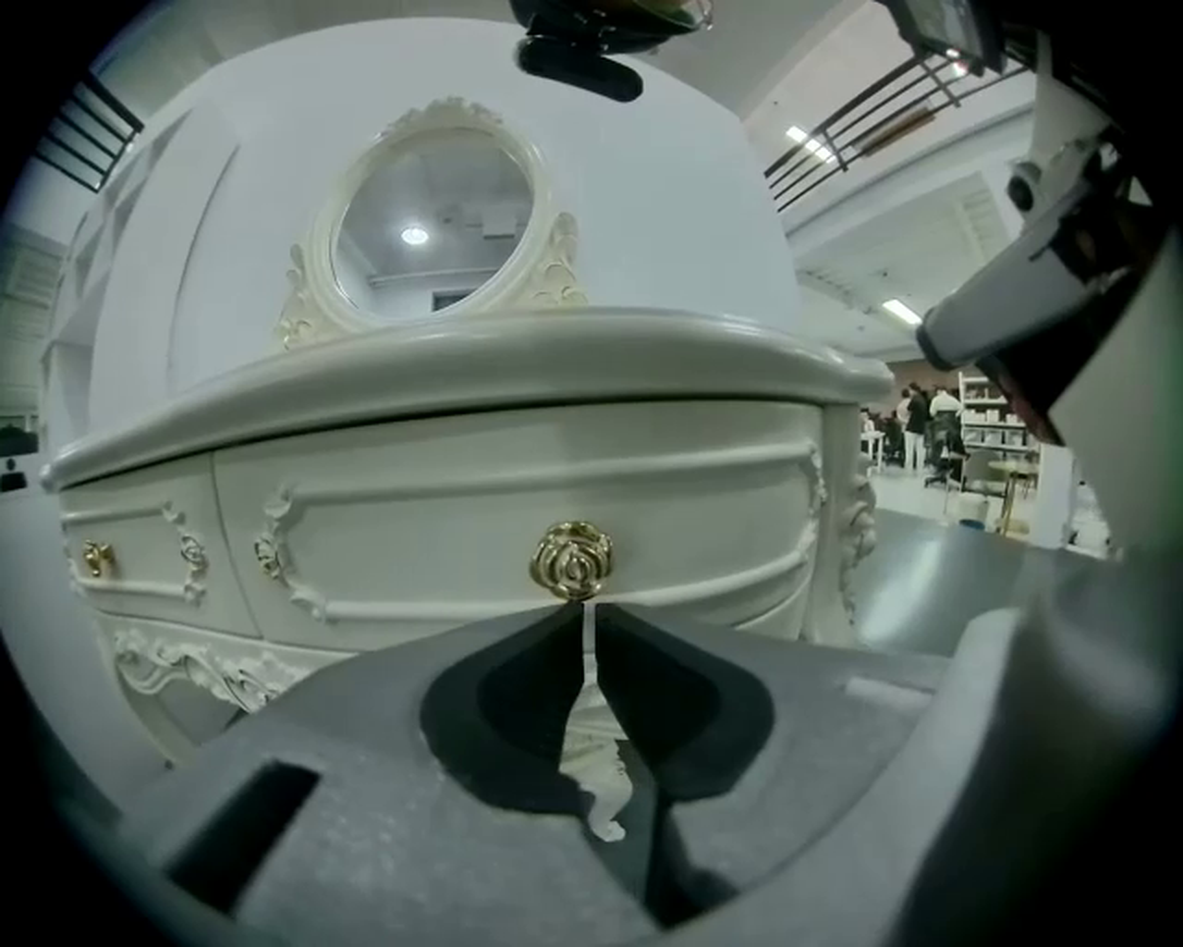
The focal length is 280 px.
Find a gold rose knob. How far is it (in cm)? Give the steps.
Pixel: (573, 557)
Edge pixels: (554, 592), (594, 526)
Apparent size = sqrt((594 - 554)^2 + (592 - 526)^2) = 77 px
True size: about 3.3 cm
Distance from the camera = focal length * true size / apparent size = 280 * 3.3 / 77 = 12.0 cm
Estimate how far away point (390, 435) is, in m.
0.104
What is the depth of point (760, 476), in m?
0.129
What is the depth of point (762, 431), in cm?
12.7
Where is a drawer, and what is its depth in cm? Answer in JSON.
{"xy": [379, 533], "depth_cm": 11.1}
